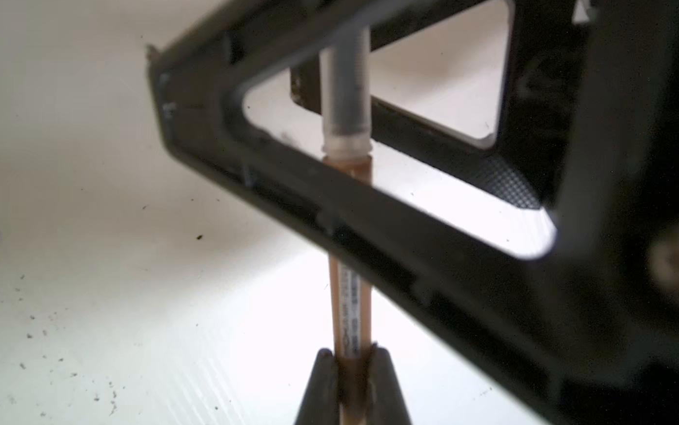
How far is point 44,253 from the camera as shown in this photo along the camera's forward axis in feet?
0.466

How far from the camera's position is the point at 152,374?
159mm

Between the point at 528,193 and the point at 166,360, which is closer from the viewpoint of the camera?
the point at 528,193

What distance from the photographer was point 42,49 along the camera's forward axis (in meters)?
0.128

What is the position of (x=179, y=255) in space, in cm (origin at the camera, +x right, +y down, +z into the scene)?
(-7.1, 1.7, 15.1)

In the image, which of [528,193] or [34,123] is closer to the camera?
[528,193]

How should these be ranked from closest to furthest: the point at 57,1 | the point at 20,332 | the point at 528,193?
the point at 528,193, the point at 57,1, the point at 20,332

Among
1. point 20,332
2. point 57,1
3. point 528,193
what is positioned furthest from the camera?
point 20,332

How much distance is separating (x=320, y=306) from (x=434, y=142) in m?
0.102

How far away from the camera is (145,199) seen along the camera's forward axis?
0.144 metres

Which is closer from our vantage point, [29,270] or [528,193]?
[528,193]

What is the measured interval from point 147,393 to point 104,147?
104 millimetres

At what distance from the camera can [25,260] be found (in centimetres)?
14.2

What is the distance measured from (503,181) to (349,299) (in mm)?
54

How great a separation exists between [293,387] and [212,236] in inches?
3.22

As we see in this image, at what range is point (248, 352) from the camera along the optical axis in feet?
0.540

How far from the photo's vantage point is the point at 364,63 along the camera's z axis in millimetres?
66

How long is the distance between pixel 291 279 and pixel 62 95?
0.388ft

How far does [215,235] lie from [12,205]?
7.7 centimetres

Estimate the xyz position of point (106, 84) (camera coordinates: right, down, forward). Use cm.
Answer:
(-9.5, -4.9, 13.3)

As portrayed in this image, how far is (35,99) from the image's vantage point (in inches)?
5.15

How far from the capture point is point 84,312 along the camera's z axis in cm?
14.9

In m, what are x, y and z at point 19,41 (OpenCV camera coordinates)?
(-0.123, -0.062, 0.126)
